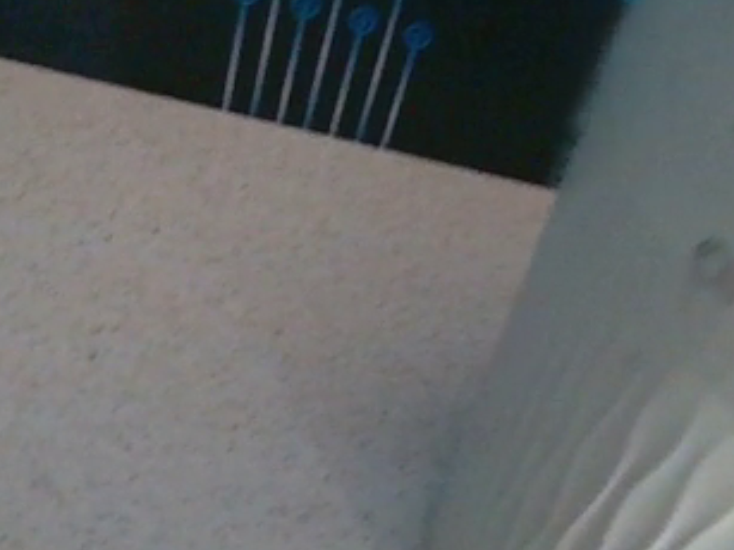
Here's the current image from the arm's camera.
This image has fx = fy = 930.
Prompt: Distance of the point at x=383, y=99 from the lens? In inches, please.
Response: 25.4 in.

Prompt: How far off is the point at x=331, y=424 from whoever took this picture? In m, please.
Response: 0.457 m.

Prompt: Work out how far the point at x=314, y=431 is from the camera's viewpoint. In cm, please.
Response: 45.1 cm.

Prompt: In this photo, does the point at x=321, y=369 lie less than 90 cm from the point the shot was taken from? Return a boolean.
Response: True

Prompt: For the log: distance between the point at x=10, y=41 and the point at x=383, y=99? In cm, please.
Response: 24.0 cm.

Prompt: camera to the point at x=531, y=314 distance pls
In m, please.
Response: 0.308 m.

